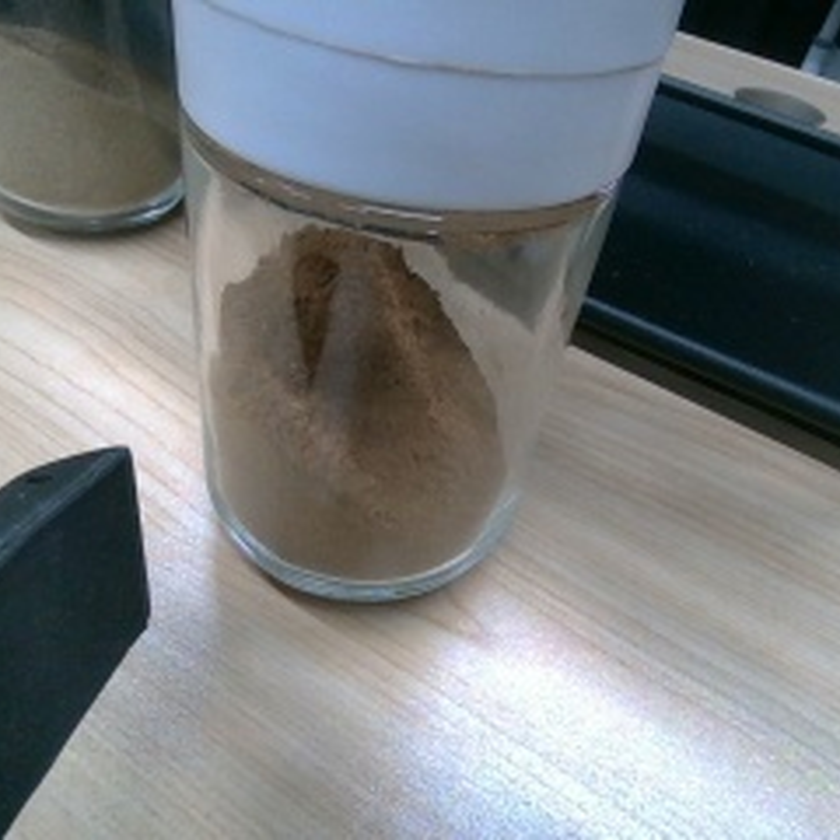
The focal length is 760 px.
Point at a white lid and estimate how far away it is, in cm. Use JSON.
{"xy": [421, 103], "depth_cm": 7.4}
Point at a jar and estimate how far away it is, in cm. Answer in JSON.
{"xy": [57, 64], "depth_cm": 17.7}
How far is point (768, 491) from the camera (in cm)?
18.0
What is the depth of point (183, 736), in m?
0.118
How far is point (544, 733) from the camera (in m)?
0.127
